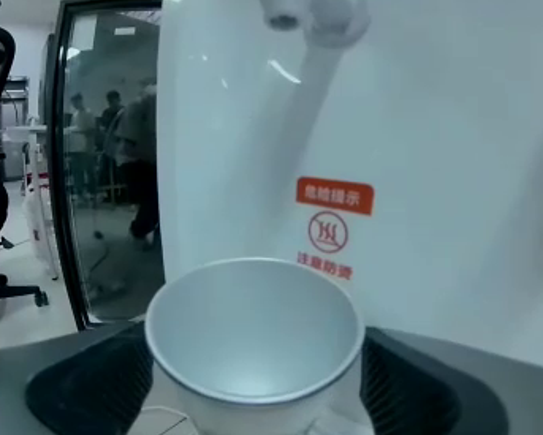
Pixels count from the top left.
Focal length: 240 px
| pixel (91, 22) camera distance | 42.2 centimetres |
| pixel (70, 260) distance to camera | 54.9 centimetres |
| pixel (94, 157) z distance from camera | 52.4 centimetres |
